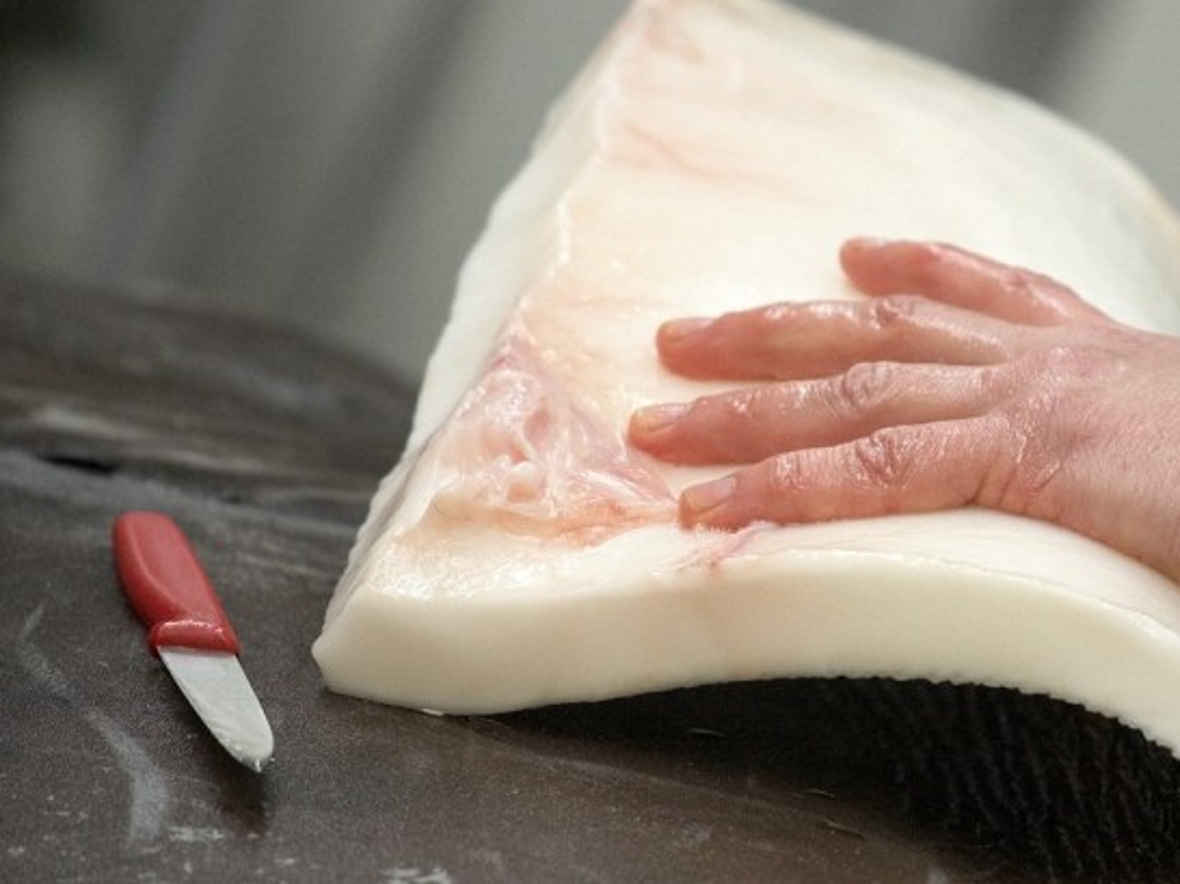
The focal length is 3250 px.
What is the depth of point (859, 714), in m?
0.961
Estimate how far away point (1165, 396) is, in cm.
99.4
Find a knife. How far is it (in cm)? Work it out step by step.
Pixel: (191, 632)
Endpoints: (128, 513), (260, 772)
Span in the image = √((260 − 128)² + (772 − 513)²) = 291 px
Real span ≈ 8.5 cm
Distance from the camera = focal length × real span / span in the image = 3250 × 8.5 / 291 = 94.9 cm
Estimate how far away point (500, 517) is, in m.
0.957
